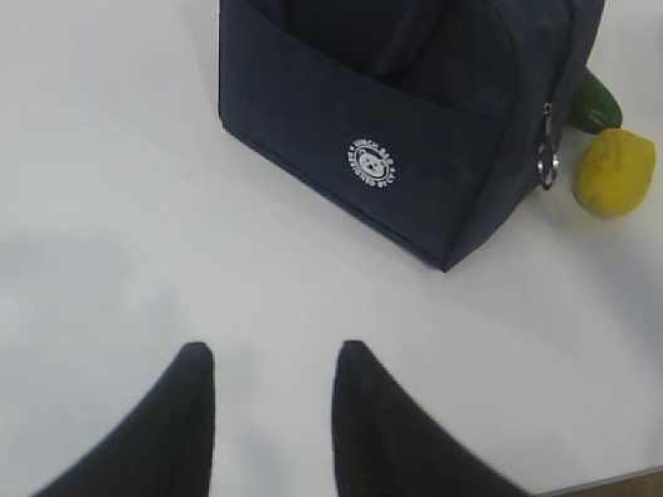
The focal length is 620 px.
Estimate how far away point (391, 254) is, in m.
0.413
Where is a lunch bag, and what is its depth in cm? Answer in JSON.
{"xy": [399, 79], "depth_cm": 33.0}
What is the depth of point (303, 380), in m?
0.363
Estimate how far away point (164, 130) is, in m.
0.488
